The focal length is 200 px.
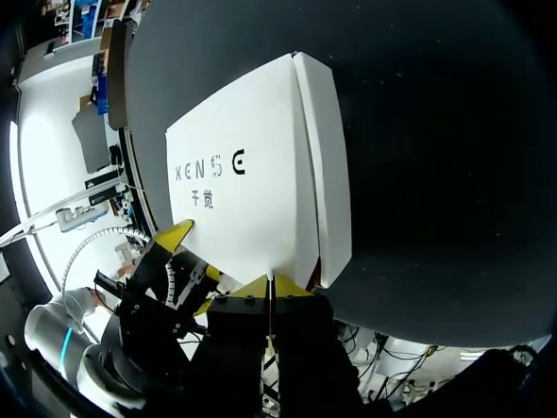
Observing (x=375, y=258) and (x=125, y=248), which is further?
(x=125, y=248)

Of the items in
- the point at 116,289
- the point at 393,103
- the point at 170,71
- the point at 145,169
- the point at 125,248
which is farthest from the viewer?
the point at 125,248

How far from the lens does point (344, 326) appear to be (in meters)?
0.97

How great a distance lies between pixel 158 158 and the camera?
0.36 meters

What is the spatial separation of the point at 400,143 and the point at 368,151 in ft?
0.07

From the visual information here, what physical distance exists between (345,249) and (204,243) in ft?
0.38

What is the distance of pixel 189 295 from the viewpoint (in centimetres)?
17.7

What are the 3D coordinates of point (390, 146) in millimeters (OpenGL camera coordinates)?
(66, 37, -100)

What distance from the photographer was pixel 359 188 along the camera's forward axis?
0.12 metres

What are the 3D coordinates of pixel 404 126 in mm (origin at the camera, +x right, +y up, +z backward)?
(72, 47, -90)

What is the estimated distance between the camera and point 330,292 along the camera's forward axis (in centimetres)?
17.0

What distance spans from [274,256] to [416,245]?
94 mm

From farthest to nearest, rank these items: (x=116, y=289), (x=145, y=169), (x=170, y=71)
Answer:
(x=145, y=169) > (x=170, y=71) > (x=116, y=289)

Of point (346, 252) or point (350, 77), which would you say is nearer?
point (350, 77)

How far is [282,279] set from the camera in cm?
10.3

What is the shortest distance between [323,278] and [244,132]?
10.0cm

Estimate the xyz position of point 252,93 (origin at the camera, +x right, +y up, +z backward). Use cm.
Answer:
(-1.4, 6.5, -9.8)

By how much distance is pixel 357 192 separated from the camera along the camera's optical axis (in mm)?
125

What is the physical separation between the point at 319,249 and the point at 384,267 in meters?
0.06

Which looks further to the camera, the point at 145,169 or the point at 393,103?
the point at 145,169

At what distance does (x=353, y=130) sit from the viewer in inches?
4.40

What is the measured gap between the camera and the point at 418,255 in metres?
0.11

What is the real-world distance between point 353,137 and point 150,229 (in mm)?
1360
